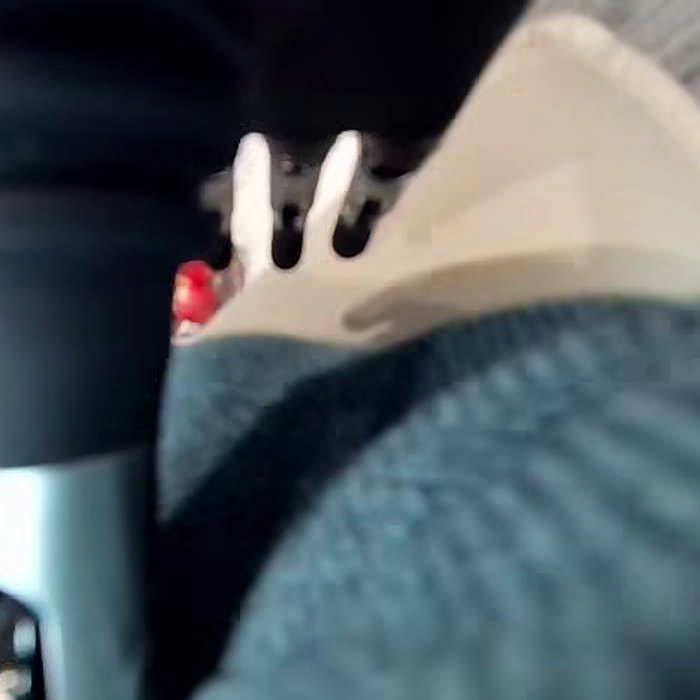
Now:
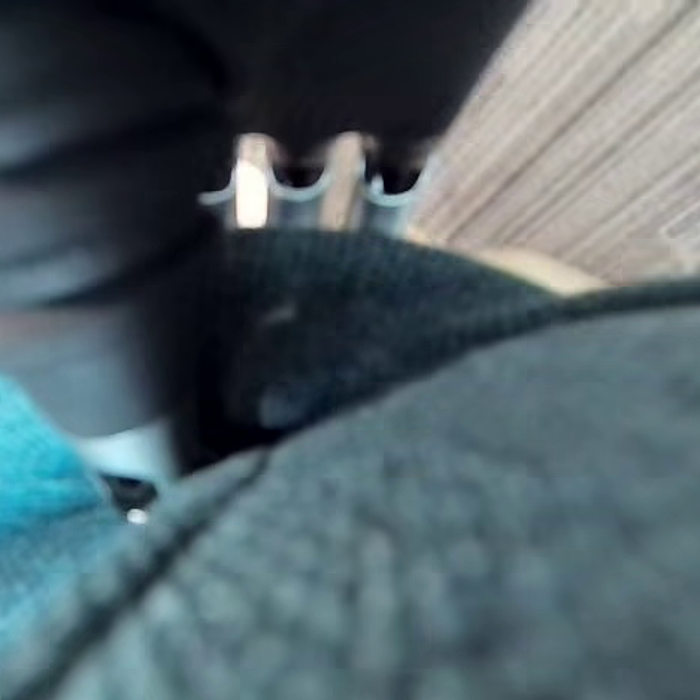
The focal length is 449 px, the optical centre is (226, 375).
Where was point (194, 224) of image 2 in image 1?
on the gripper
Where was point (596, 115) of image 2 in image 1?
out of view
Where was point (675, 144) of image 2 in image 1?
out of view
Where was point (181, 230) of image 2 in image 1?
on the gripper
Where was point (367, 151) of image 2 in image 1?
on the gripper
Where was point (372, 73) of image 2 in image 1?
on the gripper
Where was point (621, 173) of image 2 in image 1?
out of view
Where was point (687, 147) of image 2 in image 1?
out of view
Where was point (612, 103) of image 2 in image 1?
out of view
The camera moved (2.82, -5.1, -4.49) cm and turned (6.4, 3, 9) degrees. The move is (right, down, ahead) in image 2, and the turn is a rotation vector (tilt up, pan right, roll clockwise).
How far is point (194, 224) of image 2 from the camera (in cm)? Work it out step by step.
Match in image 1: it moves with the camera, so can't triangulate
Estimated depth ≈ 6.4 cm
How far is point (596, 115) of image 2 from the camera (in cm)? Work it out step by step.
Match in image 1: out of view, so can't triangulate
Estimated depth ≈ 51.4 cm
